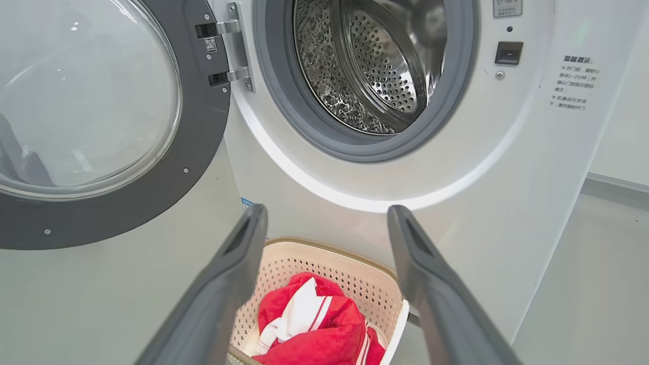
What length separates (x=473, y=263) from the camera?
1.348 feet

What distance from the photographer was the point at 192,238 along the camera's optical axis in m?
0.794

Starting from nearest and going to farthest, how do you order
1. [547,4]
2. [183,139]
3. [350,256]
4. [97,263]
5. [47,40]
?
[547,4]
[47,40]
[183,139]
[350,256]
[97,263]

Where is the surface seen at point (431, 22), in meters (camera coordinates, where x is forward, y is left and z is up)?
(0.646, -0.221, 0.332)

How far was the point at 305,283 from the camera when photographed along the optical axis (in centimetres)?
52.5

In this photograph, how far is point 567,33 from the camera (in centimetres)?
25.0

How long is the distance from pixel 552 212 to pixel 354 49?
0.569 metres

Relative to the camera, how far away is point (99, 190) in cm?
40.0

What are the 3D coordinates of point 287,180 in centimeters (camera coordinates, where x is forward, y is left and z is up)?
(55.5, 6.6, 0.3)

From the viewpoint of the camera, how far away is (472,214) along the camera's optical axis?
0.378 meters

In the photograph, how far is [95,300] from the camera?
0.635 meters

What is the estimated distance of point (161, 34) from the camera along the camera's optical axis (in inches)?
15.31

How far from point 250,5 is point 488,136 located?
0.368 m

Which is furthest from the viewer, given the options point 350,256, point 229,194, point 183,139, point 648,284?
point 229,194

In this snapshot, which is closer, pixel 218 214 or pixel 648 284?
pixel 648 284

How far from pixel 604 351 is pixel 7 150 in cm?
88.2

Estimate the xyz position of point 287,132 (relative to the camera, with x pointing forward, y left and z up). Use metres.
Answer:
(0.527, 0.064, 0.086)

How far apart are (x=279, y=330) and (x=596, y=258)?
0.683 m

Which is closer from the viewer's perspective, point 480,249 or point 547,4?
point 547,4

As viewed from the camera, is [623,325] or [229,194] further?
[229,194]

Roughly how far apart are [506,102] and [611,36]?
9.4 centimetres

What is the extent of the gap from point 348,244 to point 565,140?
34.3 cm

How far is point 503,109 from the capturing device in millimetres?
320
